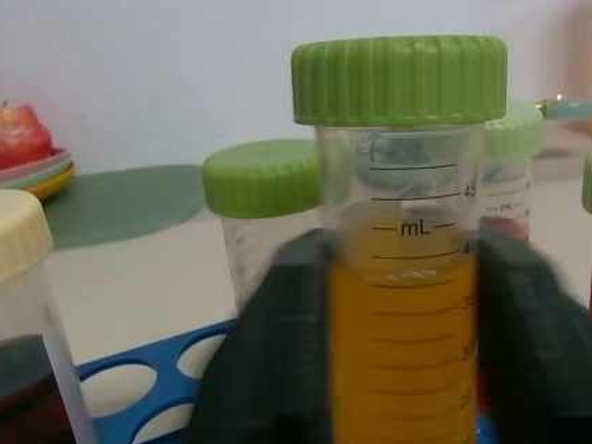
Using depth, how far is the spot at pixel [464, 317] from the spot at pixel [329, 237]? 26 mm
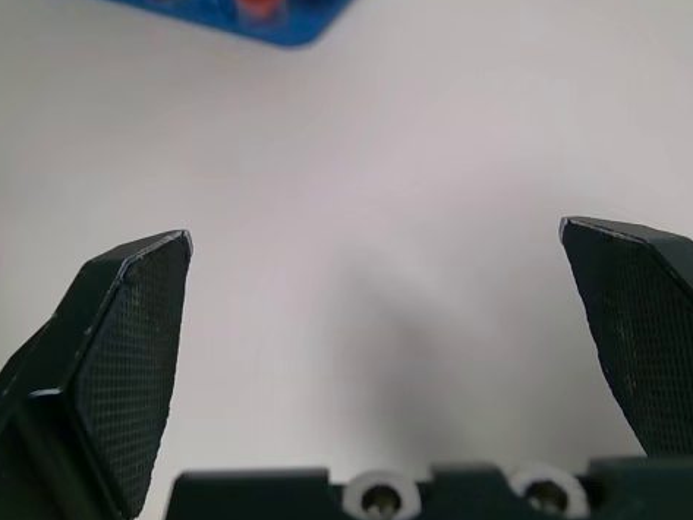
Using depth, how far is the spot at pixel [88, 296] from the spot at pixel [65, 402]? 15 mm
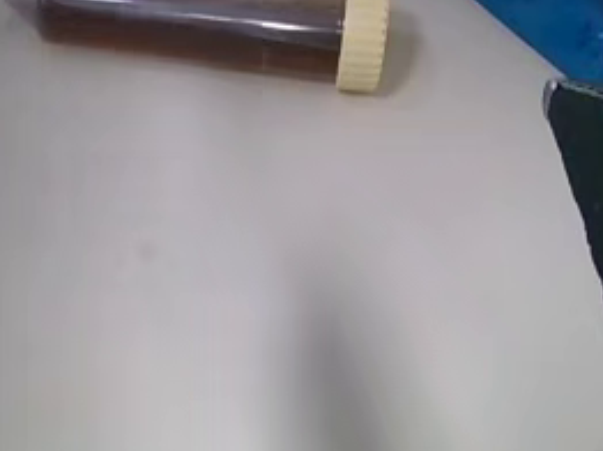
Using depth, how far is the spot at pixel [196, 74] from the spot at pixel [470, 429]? 111 mm
